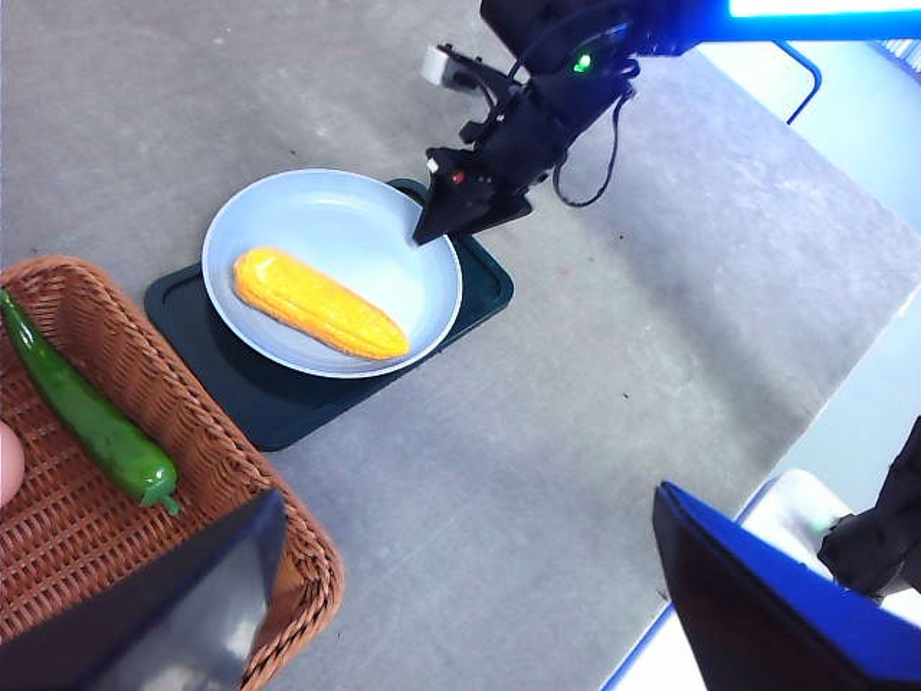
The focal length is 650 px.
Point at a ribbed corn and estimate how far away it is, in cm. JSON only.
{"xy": [274, 281], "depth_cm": 49.4}
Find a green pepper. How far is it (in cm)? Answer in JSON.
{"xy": [133, 461], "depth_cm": 38.6}
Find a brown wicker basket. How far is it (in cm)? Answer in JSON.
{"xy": [75, 536], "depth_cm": 38.9}
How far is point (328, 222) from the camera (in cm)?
58.1
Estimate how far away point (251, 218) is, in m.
0.547
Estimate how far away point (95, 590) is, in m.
0.378
